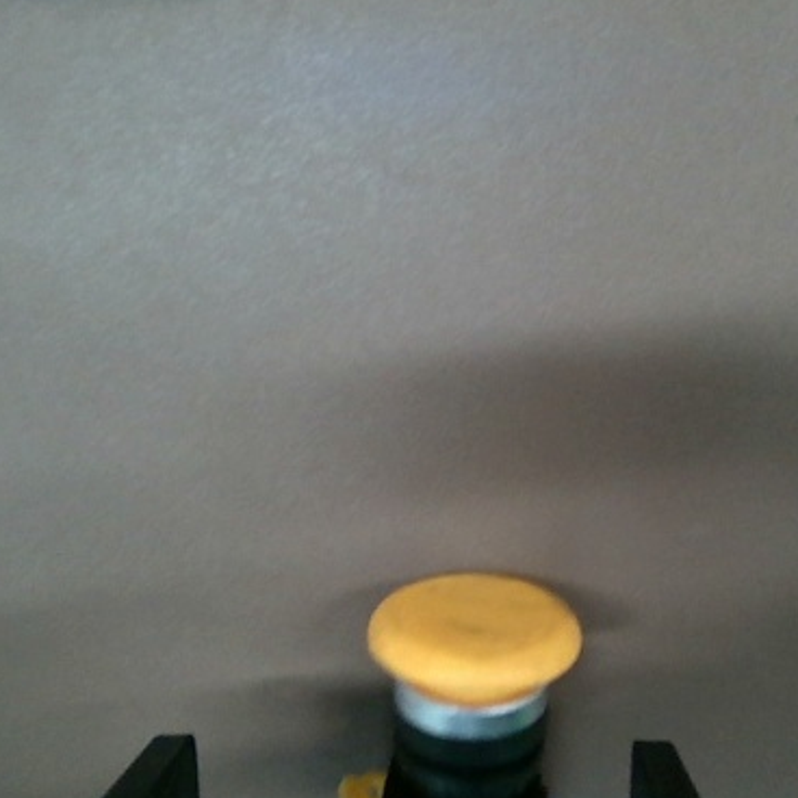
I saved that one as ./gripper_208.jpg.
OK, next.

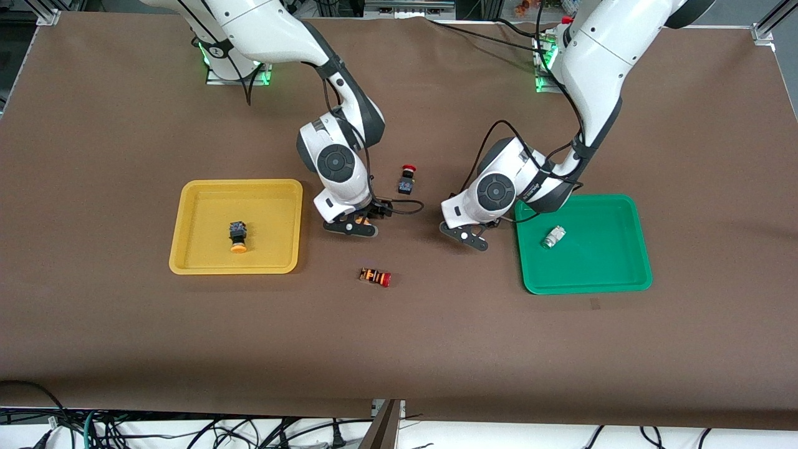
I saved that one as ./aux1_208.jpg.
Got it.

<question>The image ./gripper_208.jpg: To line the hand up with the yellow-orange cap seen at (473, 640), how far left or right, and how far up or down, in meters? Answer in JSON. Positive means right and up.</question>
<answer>{"right_m": 0.010, "up_m": 0.030}</answer>
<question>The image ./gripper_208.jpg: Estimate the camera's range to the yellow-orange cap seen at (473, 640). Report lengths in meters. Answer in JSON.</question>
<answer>{"value_m": 0.148}</answer>
